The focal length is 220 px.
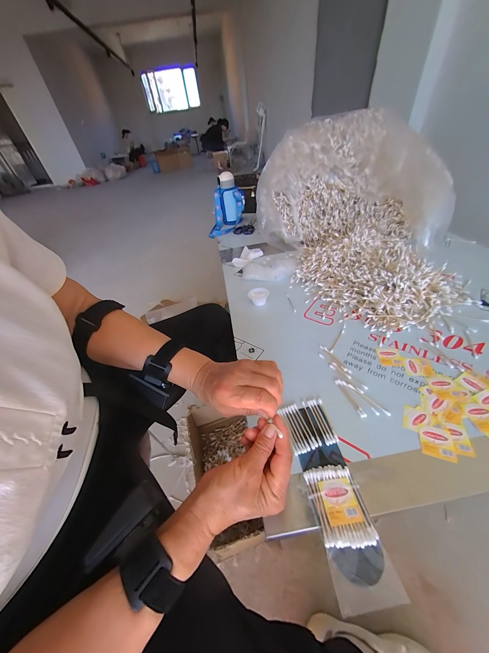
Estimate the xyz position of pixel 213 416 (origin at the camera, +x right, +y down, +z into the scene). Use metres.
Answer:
(-0.106, 0.309, 0.766)

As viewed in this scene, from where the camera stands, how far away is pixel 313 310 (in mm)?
555

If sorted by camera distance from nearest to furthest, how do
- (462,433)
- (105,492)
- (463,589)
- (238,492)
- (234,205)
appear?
(238,492) < (105,492) < (462,433) < (463,589) < (234,205)

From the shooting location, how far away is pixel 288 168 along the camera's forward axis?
0.74 metres

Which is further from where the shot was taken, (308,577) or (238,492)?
(308,577)

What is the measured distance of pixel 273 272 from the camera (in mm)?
687

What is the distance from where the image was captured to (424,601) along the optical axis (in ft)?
1.63

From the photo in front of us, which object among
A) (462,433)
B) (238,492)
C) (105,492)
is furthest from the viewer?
(462,433)

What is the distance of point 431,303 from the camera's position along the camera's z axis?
49.7cm

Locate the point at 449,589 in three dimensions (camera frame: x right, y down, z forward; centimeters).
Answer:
(46.5, 59.5, 50.7)

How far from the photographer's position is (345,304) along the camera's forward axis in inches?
21.42

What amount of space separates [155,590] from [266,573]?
0.56 metres

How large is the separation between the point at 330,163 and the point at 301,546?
1.07 meters

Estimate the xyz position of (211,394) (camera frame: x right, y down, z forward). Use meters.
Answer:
(-0.039, 0.081, 0.264)

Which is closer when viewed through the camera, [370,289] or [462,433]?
[462,433]

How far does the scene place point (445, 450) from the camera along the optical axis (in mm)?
306

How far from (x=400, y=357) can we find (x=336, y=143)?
67.9cm

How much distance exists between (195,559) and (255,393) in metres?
0.15

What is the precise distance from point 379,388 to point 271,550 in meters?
0.54

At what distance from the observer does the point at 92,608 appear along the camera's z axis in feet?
0.55

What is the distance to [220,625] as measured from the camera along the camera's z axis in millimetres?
216

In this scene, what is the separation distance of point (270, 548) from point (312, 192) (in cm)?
103.1

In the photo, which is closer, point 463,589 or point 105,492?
point 105,492
